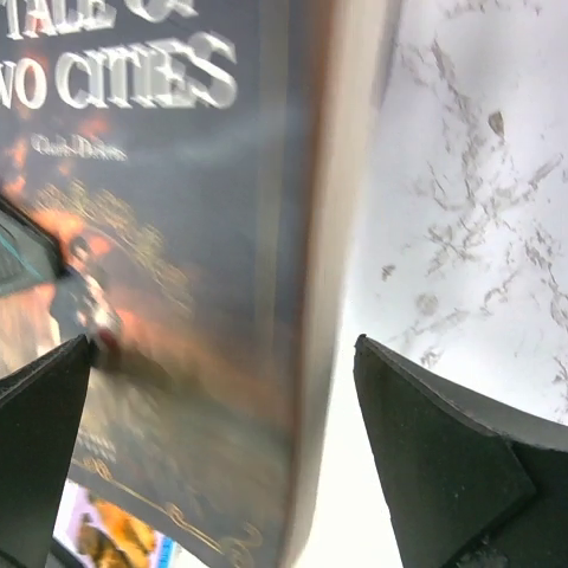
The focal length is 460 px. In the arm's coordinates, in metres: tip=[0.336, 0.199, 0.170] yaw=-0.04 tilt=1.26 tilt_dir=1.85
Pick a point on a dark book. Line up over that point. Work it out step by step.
Dark book: at (152, 129)
Going straight down, the gripper lands at: (221, 349)
Gap right in the picture ≈ 0.018 m (as if seen from straight overhead; perspective puts the point's pixel left of the landing spot)
Gap up in the picture ≈ 0.052 m
Picture right, in the arm's axes = (cos(yaw), sin(yaw)) = (cos(-0.04), sin(-0.04)) = (0.999, -0.040)
Picture up, in the arm's axes = (-sin(yaw), cos(yaw)) = (0.040, 0.999)
Move = gap right × picture right + gap up × picture up = 0.018 × (0.999, -0.040) + 0.052 × (0.040, 0.999) = (0.020, 0.051) m
New position = tip + move = (0.336, 0.199) + (0.020, 0.051) = (0.356, 0.250) m
Length of the move = √(0.020² + 0.051²) = 0.055 m
Lined up to begin with (within 0.02 m)? 0.055 ≥ 0.02, so no
